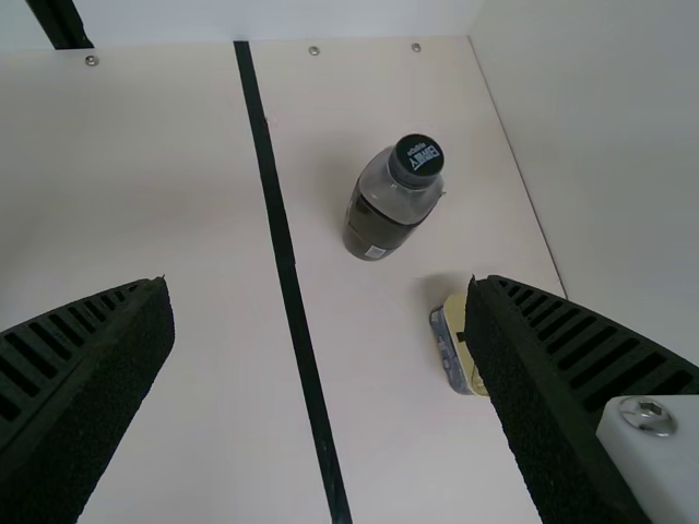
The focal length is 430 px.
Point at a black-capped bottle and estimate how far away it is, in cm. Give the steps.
Pixel: (399, 188)
Edges: (363, 171), (422, 222)
Size in the image = √((422 − 363)² + (222 − 171)²) = 78 px
Real size ≈ 6.4 cm
Distance from the camera = focal length × real size / size in the image = 430 × 6.4 / 78 = 35.3 cm
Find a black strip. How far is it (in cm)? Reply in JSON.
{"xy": [63, 33], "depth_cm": 46.0}
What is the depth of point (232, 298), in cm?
42.5
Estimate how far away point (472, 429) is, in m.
0.43
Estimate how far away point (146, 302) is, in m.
0.10
